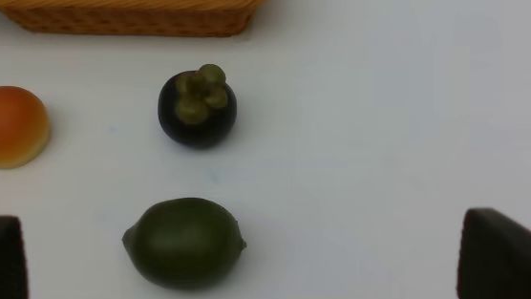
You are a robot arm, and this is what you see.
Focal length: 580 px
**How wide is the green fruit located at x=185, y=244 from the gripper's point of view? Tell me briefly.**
The width across the green fruit located at x=185, y=244 works out to 6.4 cm.

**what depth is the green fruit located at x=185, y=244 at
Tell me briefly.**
The green fruit located at x=185, y=244 is at a depth of 36.1 cm.

